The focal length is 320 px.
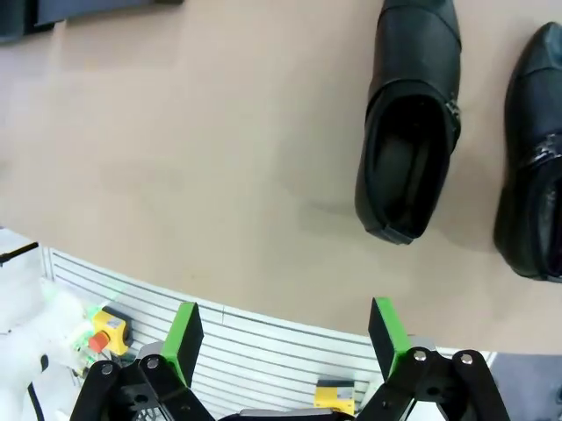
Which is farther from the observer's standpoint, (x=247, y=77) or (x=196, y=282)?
(x=196, y=282)

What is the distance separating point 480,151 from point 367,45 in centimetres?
15.8

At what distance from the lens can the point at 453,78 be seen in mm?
228

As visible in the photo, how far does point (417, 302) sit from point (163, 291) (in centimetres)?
45.5

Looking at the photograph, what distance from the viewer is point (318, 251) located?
345 millimetres

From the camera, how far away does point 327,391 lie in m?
0.519

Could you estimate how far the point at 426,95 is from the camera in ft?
0.636

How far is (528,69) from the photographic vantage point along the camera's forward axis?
0.730 feet

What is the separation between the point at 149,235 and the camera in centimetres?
38.8

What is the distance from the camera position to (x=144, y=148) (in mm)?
358

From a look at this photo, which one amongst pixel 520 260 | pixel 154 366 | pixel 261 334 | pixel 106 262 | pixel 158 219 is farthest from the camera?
pixel 261 334

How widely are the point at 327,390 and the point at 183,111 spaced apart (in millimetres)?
512

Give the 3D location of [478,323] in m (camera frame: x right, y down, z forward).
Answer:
(0.243, 0.132, 0.326)

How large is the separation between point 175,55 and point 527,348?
58.9cm

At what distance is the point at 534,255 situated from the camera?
22.0cm

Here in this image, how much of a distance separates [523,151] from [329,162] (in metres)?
0.196

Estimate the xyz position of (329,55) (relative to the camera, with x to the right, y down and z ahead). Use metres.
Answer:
(0.049, -0.160, 0.289)

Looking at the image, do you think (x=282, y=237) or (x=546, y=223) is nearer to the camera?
(x=546, y=223)

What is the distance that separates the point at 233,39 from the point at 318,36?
0.298ft

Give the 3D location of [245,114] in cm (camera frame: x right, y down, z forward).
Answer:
(-3.7, -10.7, 32.3)

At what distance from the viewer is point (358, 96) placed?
294 mm

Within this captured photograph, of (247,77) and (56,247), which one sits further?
(56,247)

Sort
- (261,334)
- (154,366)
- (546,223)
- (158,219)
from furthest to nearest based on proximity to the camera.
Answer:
1. (261,334)
2. (158,219)
3. (546,223)
4. (154,366)
